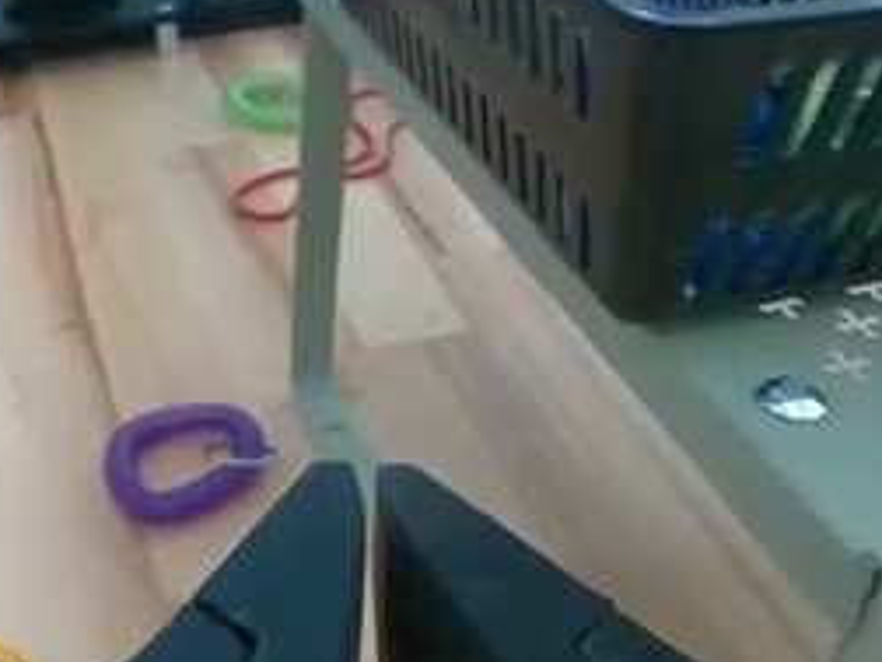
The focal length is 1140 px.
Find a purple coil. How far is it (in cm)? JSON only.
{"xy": [162, 509], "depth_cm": 34.5}
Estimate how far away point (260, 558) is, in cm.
8.2
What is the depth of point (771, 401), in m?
0.153
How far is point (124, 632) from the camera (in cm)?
31.4
